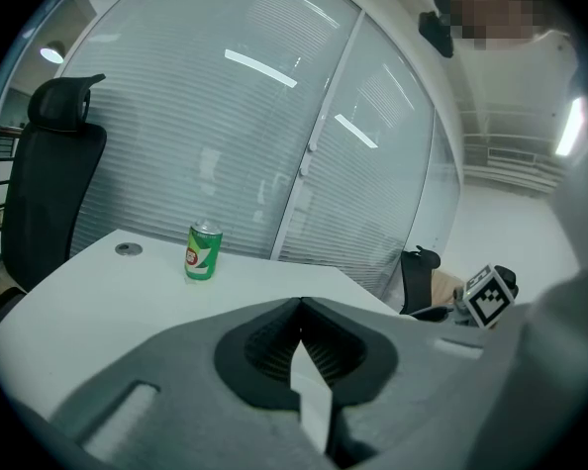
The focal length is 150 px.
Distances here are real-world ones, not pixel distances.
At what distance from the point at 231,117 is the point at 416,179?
1246 millimetres

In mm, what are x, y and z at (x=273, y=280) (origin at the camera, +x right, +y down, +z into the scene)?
(-54, 122, 390)

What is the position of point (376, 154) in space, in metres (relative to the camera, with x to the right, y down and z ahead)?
(0.425, -0.413, 0.645)

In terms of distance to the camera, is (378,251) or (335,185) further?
(378,251)

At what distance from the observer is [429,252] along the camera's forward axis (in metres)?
0.96

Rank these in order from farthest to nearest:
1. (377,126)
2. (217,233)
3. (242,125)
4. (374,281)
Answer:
(374,281)
(377,126)
(242,125)
(217,233)

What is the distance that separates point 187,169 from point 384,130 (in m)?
0.93

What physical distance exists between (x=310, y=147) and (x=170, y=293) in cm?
56.6

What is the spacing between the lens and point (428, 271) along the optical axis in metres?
1.04

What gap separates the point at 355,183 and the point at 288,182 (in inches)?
13.37

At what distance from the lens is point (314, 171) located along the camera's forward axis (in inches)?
21.16

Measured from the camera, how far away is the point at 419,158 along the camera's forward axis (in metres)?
0.84

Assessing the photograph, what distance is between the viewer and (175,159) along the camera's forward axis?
348 millimetres

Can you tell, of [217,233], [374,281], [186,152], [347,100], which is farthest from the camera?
[374,281]

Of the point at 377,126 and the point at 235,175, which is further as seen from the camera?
the point at 377,126

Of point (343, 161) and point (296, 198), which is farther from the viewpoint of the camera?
point (343, 161)

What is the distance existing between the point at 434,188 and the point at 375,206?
1.04 m

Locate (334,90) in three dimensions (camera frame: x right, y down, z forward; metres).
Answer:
(0.157, -0.589, 0.442)

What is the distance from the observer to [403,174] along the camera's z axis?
2.610ft

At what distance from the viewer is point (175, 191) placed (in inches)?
14.87

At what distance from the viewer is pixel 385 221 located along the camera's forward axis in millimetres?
836

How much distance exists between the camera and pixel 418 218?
3.451ft

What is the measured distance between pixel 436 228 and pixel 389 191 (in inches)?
54.40
